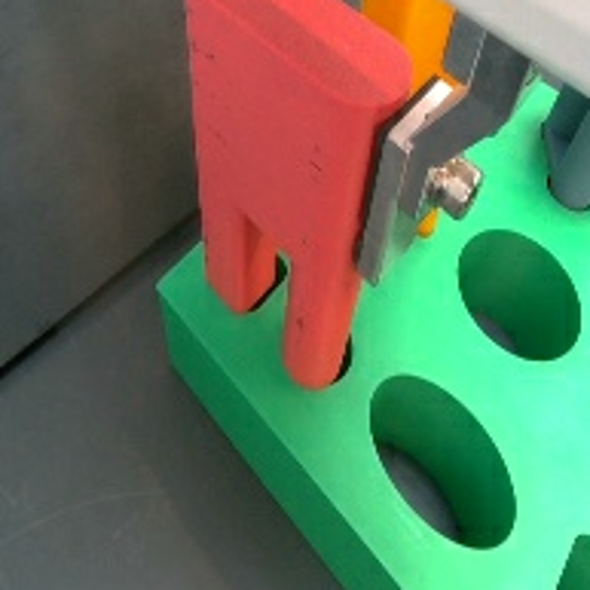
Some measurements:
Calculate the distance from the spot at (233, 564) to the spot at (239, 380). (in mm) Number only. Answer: 63
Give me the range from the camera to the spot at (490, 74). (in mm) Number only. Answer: 91
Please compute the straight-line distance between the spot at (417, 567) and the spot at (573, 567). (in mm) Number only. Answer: 66
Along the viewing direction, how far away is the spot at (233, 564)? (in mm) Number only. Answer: 202
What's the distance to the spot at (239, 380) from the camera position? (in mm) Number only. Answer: 183
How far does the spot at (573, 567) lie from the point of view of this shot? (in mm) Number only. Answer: 184
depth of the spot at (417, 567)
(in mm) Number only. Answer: 160
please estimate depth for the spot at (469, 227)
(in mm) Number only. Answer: 228
